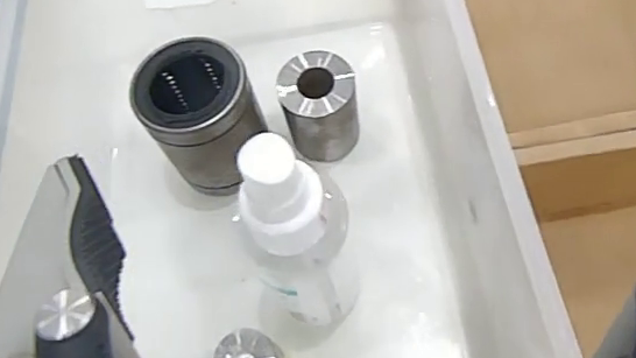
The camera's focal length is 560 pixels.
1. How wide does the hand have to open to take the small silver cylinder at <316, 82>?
3.4 centimetres
